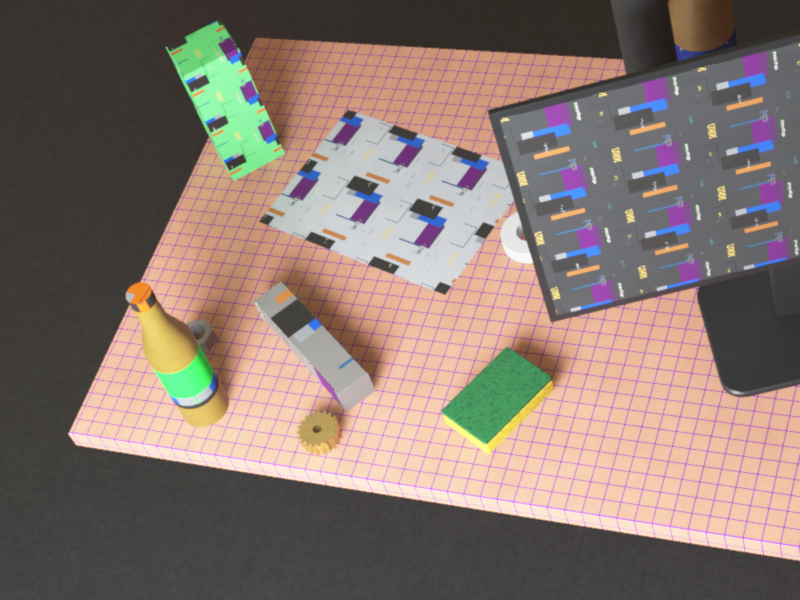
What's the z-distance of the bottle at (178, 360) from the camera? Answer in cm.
205
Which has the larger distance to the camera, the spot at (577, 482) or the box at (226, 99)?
box at (226, 99)
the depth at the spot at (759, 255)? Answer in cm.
193
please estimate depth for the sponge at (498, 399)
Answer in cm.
204
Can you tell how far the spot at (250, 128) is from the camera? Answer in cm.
234
